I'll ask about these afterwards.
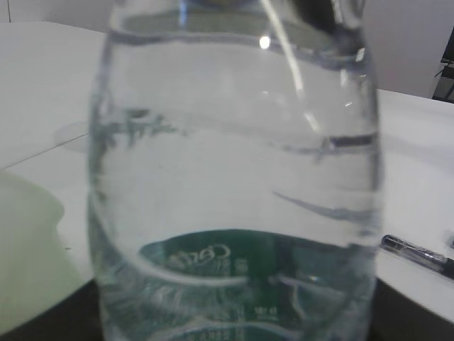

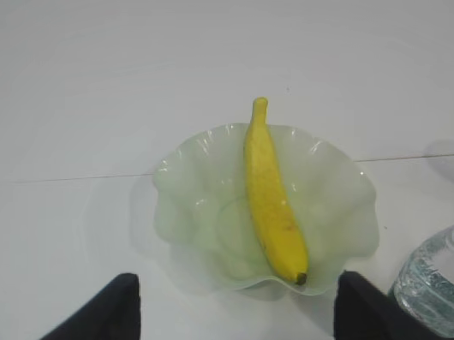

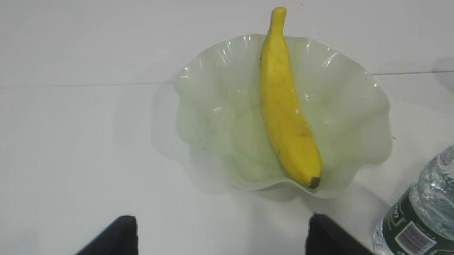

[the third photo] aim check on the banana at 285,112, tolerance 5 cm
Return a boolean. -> false
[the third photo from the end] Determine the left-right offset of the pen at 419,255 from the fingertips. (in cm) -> 12.2 right
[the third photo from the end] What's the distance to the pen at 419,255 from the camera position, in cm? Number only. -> 22.9
